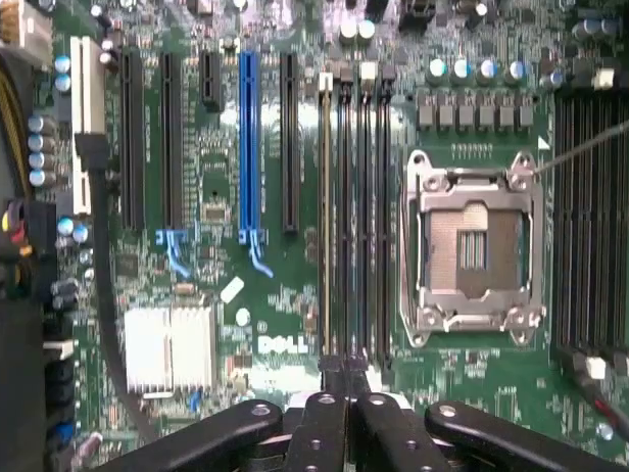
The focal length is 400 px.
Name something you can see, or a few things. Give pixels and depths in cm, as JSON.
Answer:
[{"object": "motherboard", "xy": [297, 288], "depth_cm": 21.4}, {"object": "empty processor socket", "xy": [471, 247], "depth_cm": 21.1}, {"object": "ram", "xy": [325, 217], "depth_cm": 21.2}]

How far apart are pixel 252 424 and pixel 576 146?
21.3 centimetres

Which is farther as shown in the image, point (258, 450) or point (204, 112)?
point (204, 112)

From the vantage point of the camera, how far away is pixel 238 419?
9.4 centimetres

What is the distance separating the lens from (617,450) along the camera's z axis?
0.217 metres

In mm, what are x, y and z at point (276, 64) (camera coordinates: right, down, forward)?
(-20, -90, 212)

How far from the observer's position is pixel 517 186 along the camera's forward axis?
0.207 metres

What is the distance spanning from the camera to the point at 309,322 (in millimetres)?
214

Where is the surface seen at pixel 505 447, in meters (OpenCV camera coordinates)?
(0.041, 0.046, 0.085)

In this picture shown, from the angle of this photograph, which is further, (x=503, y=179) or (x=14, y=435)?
(x=503, y=179)

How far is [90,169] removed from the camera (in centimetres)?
19.1

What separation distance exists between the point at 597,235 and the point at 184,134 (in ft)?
0.737

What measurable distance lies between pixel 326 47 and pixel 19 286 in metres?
0.191

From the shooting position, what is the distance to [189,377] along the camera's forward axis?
0.207m

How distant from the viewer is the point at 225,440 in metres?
0.087

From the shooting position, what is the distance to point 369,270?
21.2cm

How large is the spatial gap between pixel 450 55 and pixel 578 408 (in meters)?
0.203
